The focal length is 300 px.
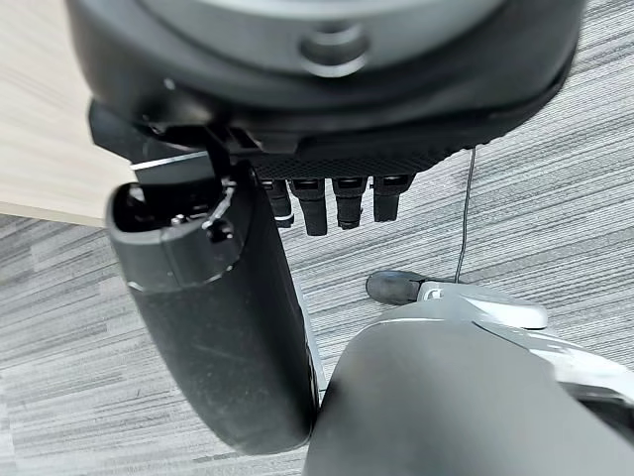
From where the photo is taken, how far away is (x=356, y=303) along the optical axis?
60.9 cm

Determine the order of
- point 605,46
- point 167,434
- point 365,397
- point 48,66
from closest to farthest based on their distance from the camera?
point 365,397 < point 48,66 < point 605,46 < point 167,434

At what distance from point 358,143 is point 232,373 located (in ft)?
0.201

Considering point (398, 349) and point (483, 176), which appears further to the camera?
point (483, 176)

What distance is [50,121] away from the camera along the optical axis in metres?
0.347

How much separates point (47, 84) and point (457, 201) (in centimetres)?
64.5

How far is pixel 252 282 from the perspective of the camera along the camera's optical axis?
63 millimetres

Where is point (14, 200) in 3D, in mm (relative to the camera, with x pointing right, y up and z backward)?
(-280, 42, -276)

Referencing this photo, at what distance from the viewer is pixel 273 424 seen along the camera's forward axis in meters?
0.087

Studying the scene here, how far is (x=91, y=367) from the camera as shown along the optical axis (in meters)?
0.789

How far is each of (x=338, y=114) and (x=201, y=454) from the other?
0.858 metres

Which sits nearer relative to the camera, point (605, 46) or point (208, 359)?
point (208, 359)

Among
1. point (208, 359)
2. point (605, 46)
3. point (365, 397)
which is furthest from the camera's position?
point (605, 46)

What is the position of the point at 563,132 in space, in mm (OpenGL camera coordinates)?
(447, 206, -539)

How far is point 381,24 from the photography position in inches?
1.64

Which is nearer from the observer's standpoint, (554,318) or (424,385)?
(424,385)

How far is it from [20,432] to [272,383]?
1267 mm

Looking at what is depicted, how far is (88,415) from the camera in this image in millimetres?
786

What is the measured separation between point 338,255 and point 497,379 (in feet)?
1.732

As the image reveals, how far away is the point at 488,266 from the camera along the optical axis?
21.87 inches

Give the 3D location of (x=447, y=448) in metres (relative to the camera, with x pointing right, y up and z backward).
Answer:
(0.030, -0.045, -0.067)

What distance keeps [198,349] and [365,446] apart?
0.159ft

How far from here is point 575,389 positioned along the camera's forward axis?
0.288 ft
